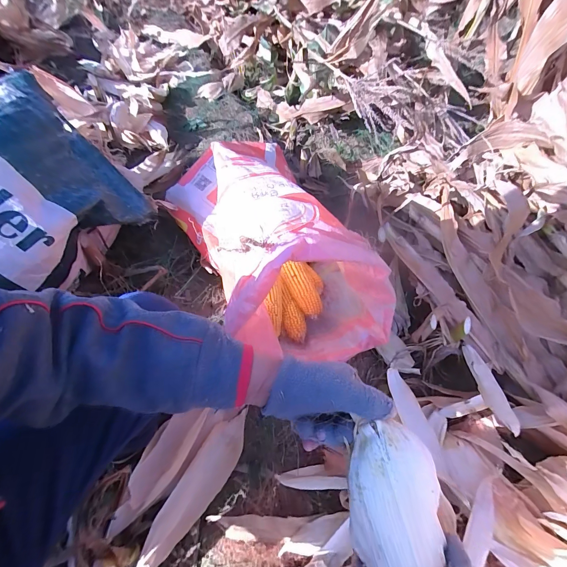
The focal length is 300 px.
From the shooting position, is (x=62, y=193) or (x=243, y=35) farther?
(x=243, y=35)

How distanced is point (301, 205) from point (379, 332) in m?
0.314

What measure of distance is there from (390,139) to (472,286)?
0.782 meters

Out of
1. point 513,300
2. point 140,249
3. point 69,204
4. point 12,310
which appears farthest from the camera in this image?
point 140,249

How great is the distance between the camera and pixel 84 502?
357 millimetres

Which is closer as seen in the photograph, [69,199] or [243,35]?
[69,199]

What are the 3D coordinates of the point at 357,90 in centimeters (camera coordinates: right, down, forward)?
(20.4, -52.9, 81.8)

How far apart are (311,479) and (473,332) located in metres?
0.487

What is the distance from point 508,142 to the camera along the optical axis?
79.8cm

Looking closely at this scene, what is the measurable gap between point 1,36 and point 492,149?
2.779 m

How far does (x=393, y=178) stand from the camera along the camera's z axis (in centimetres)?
99.0

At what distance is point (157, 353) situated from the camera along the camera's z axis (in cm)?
26.0

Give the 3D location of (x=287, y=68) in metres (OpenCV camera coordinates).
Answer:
(0.021, -1.118, 1.551)

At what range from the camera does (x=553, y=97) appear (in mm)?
860

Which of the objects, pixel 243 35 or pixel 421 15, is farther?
pixel 243 35

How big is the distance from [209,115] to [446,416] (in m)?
1.562

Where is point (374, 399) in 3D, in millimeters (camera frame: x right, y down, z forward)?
(79, 101, 259)

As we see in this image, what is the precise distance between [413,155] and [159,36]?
7.171ft

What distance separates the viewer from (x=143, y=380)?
0.837 feet

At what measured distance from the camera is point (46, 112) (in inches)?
26.99

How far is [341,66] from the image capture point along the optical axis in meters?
1.190

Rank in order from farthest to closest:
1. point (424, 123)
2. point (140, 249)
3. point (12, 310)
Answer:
point (424, 123), point (140, 249), point (12, 310)

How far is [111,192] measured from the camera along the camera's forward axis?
760 mm
